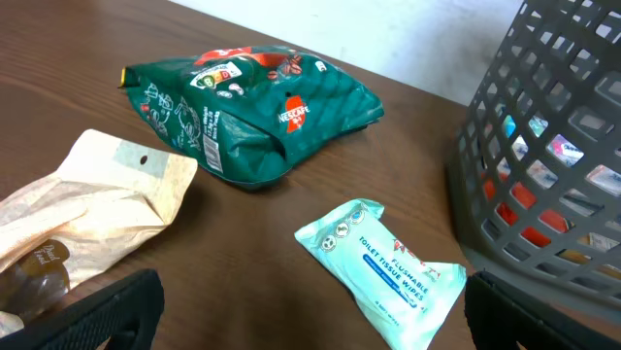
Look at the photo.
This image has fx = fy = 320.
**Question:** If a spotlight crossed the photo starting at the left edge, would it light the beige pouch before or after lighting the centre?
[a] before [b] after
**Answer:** [a] before

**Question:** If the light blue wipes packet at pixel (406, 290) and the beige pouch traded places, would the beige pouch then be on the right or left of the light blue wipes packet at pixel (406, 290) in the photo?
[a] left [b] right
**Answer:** [b] right

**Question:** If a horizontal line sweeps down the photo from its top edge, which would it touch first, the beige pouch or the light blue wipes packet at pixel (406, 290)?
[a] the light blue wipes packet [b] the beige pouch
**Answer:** [b] the beige pouch

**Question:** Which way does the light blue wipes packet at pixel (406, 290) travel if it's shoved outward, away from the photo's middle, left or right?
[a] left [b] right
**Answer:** [b] right

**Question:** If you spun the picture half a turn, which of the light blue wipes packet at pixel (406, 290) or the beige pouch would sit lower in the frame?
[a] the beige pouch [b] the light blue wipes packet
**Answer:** [a] the beige pouch

